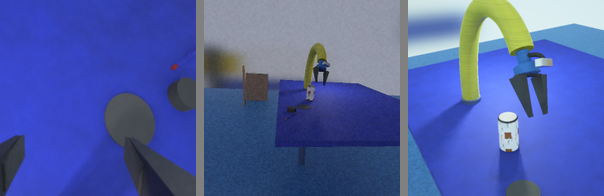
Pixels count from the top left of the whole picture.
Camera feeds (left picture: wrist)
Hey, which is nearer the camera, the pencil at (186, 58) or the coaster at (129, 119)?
coaster

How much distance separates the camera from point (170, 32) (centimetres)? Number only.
46.4

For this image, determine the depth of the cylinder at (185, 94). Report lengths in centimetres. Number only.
38.3

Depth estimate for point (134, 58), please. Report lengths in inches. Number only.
15.6

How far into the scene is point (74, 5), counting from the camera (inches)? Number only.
14.9

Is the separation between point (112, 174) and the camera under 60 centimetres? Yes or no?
Yes

